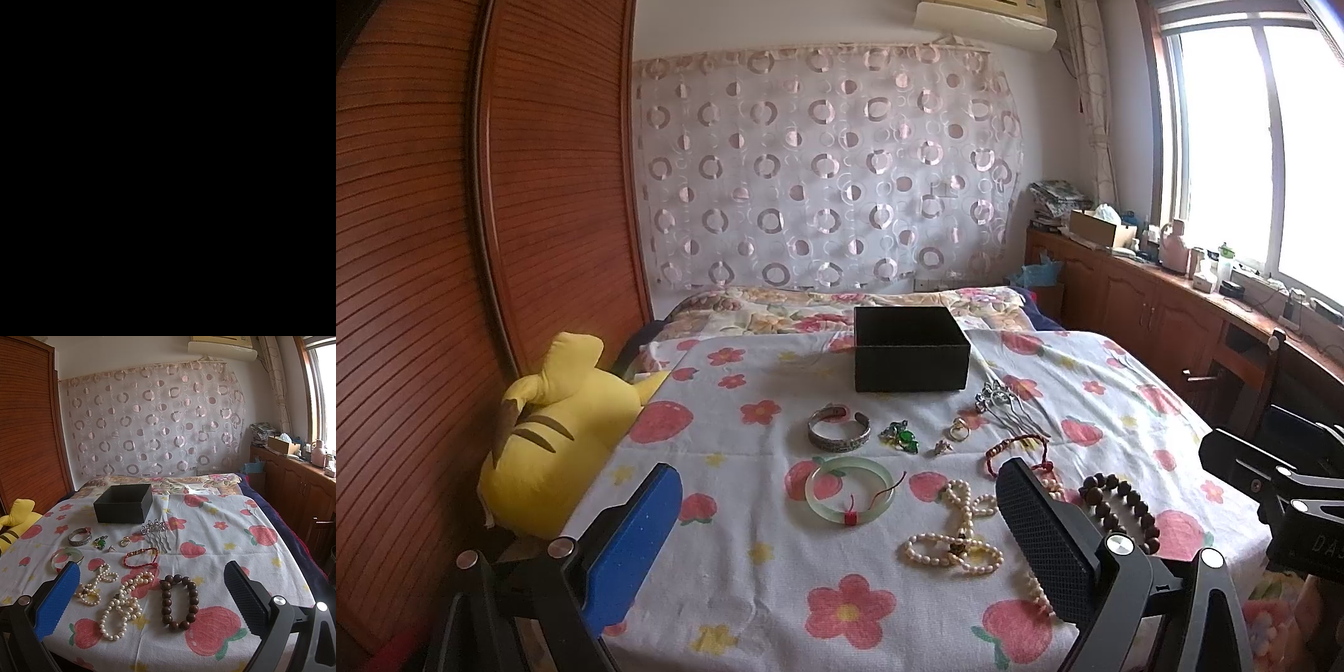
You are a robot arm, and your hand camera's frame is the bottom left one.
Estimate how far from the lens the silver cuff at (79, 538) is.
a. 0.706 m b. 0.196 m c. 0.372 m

c. 0.372 m

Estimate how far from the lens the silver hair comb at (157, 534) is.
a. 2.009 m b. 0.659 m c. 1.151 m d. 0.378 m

d. 0.378 m

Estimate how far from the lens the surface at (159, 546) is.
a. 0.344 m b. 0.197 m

a. 0.344 m

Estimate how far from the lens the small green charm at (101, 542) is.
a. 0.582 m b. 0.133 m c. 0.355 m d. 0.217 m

c. 0.355 m

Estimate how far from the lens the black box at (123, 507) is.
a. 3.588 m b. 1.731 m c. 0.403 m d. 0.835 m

c. 0.403 m

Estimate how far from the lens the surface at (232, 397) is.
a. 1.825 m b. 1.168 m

a. 1.825 m

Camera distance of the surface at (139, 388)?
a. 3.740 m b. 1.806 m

b. 1.806 m

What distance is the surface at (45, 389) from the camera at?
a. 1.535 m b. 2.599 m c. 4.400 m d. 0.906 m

d. 0.906 m

